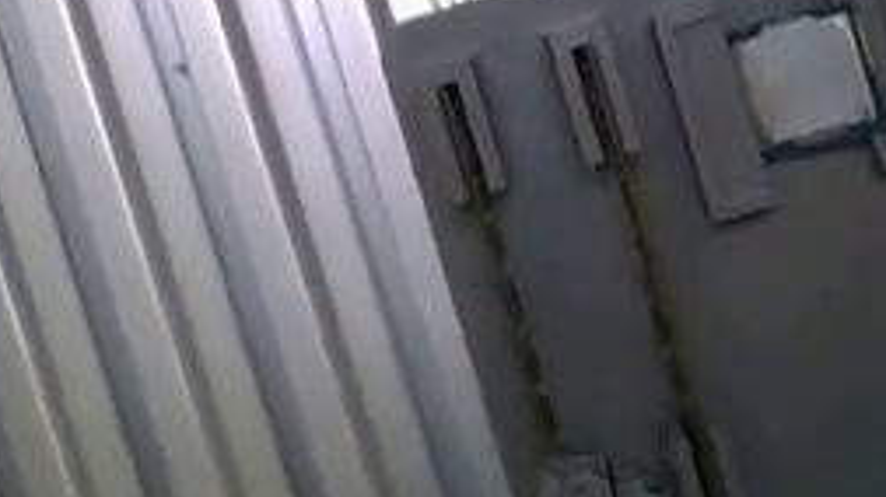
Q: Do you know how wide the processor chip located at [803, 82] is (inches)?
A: 1.3
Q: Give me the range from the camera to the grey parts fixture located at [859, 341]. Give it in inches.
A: 14.8
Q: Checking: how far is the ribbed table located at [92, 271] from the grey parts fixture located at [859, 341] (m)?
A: 0.212
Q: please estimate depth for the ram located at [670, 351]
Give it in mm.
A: 375
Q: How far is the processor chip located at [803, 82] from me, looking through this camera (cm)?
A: 36.8
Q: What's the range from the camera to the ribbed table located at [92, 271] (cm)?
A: 38.5
